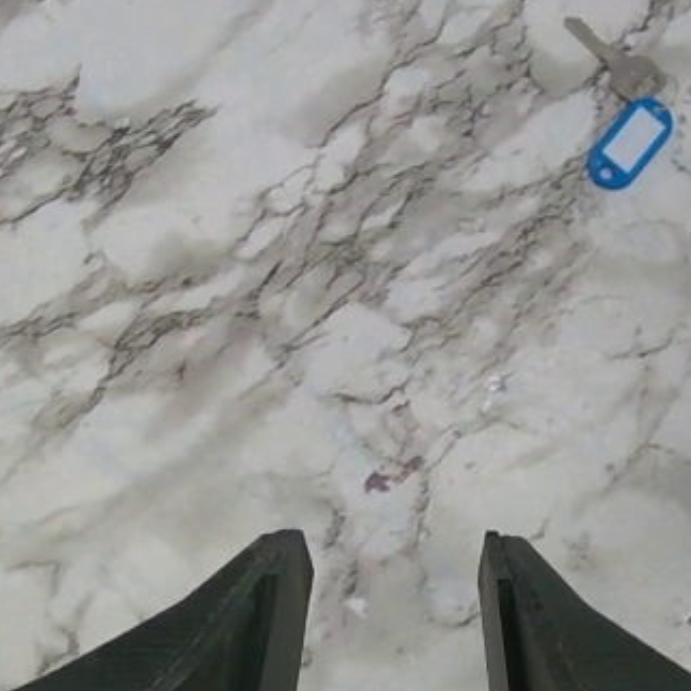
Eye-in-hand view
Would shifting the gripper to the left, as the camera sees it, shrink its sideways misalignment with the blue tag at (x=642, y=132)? no
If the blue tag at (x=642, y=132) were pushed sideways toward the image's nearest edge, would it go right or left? right
